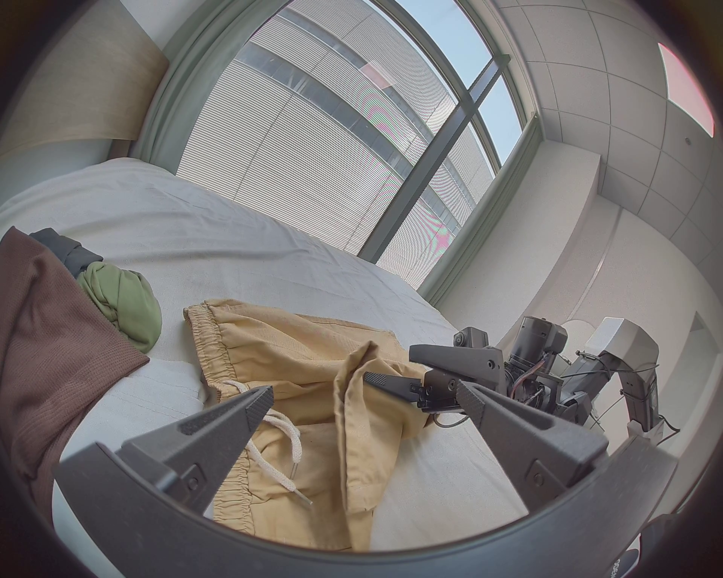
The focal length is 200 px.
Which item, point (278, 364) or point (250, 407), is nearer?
point (250, 407)

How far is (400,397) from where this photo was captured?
0.633ft

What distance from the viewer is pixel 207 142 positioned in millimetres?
636

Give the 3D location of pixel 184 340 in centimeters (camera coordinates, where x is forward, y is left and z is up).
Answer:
(17.6, 20.8, -6.0)

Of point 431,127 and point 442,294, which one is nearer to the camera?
point 431,127

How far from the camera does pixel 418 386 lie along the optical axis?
0.652ft

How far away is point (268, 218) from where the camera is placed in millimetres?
862

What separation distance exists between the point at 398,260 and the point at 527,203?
1.599 m

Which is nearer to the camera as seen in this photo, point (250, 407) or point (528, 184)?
point (250, 407)

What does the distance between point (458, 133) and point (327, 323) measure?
5.501ft

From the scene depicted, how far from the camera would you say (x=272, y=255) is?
1.712 feet

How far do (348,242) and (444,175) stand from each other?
0.969m

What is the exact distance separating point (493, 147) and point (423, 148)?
3.117ft

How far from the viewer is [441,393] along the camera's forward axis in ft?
0.582

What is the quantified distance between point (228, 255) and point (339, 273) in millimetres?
427

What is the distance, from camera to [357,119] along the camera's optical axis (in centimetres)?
93.3

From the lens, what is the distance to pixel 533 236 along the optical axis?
4.996 feet

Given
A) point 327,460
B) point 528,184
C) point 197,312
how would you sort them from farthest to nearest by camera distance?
point 528,184
point 197,312
point 327,460

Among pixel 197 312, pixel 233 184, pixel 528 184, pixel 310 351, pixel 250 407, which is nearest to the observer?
pixel 250 407

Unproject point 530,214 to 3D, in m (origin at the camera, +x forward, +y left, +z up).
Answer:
(1.553, -1.767, 0.784)

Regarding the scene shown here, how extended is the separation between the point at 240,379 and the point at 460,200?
200.1 centimetres

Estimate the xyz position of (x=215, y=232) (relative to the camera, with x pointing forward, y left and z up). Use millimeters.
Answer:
(425, 380, 148)

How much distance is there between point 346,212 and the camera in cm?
125.6
